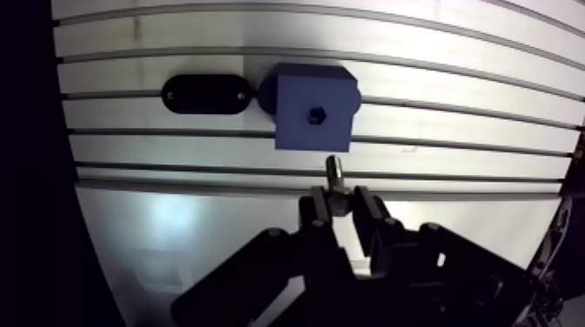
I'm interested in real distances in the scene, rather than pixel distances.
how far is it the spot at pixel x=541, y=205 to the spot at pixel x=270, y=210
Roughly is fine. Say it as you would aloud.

Eighteen inches.

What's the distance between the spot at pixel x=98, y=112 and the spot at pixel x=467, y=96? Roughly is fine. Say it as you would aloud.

Nineteen inches.

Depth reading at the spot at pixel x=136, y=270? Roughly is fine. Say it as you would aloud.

Nineteen inches.

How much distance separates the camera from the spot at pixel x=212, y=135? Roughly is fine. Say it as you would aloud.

Sixteen inches.

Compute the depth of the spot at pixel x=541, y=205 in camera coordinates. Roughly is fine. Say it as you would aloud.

Seventeen inches.

